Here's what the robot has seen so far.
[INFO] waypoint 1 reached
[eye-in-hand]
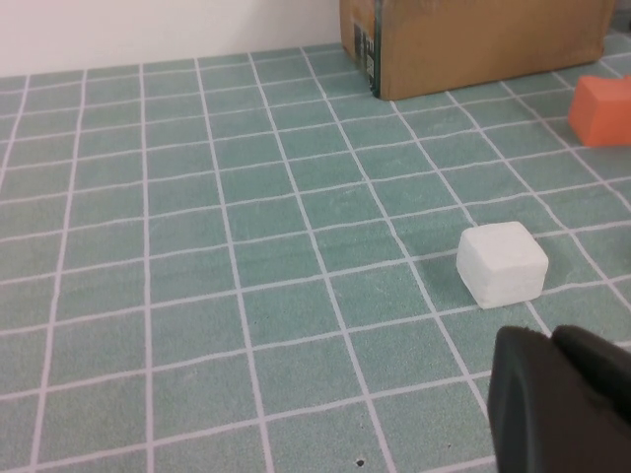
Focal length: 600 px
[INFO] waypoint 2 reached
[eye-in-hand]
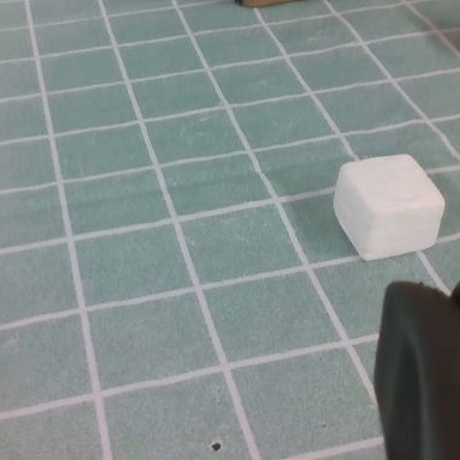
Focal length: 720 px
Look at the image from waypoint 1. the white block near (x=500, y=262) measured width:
2 inches
